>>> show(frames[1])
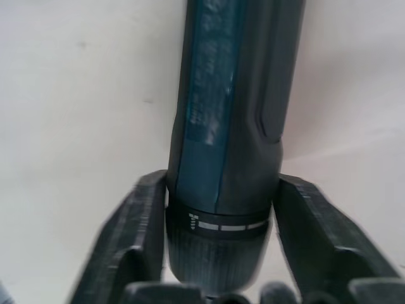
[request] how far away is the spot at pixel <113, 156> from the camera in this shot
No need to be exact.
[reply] 11 centimetres.
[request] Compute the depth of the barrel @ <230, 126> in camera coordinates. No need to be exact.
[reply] 7 centimetres.
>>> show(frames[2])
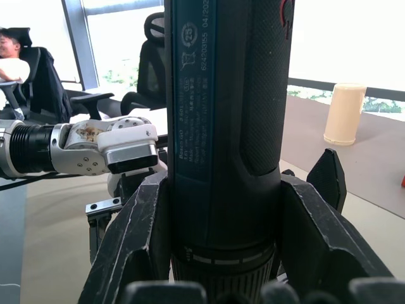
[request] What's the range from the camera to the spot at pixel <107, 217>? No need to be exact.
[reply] 21 centimetres.
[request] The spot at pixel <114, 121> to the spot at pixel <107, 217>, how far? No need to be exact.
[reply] 12 centimetres.
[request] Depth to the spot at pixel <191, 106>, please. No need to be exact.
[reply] 7 centimetres.
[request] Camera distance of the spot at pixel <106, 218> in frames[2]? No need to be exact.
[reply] 20 centimetres.
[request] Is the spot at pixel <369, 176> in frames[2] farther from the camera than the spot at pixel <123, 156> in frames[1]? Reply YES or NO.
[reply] YES.
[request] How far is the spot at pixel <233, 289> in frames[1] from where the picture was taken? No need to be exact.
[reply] 8 centimetres.
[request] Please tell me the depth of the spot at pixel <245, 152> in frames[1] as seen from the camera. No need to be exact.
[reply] 7 centimetres.
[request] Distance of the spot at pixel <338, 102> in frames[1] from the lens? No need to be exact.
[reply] 9 centimetres.
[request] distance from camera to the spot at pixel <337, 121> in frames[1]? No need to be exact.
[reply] 9 centimetres.
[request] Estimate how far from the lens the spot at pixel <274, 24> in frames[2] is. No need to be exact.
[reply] 6 centimetres.
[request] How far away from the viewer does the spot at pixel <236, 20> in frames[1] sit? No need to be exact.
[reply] 6 centimetres.
